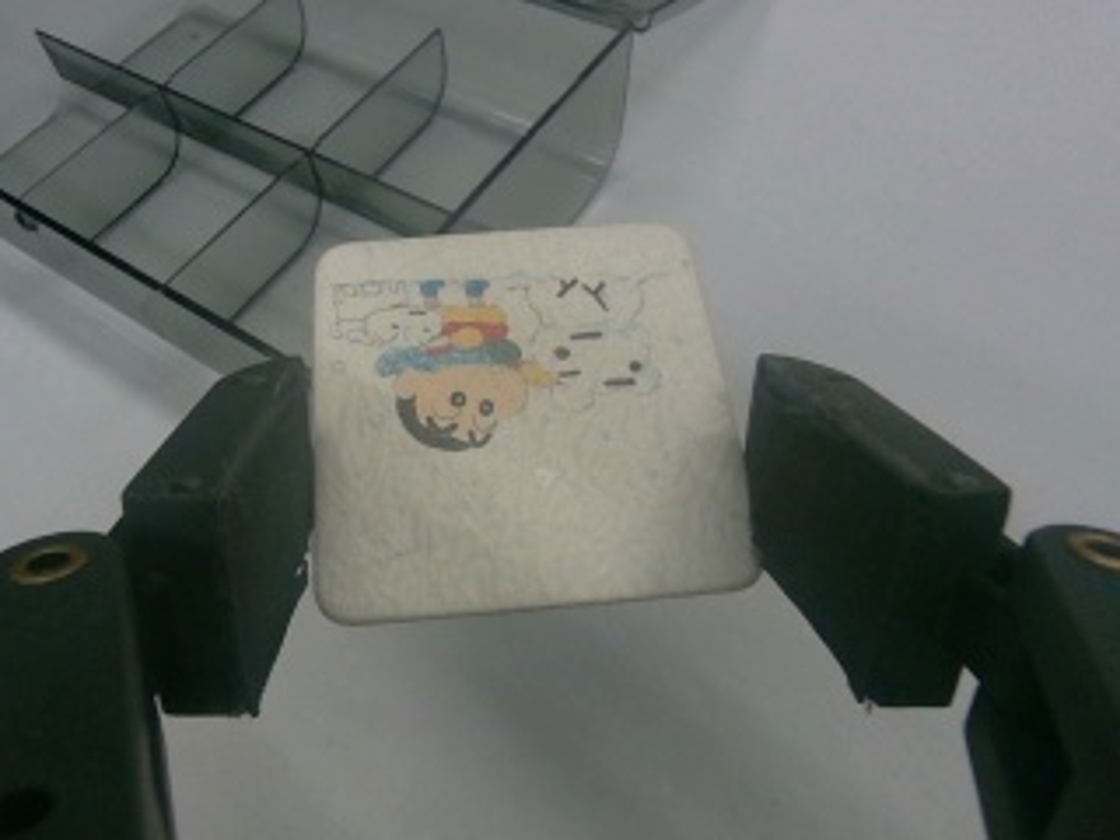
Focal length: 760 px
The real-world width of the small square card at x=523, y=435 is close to 5.2 centimetres.
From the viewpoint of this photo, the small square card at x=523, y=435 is 9.5 centimetres away.
